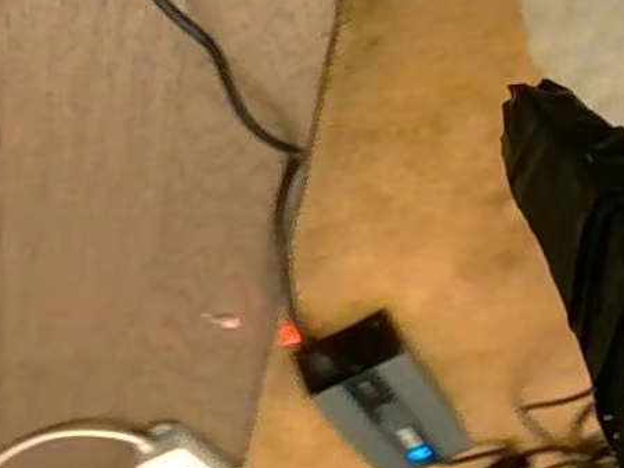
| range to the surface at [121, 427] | 886 millimetres |
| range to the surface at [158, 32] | 596 millimetres |
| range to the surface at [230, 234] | 746 millimetres |
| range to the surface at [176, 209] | 710 millimetres |
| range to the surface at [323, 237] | 775 millimetres |
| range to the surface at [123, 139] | 647 millimetres |
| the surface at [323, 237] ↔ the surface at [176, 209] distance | 132 millimetres |
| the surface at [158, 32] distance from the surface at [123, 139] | 91 millimetres |
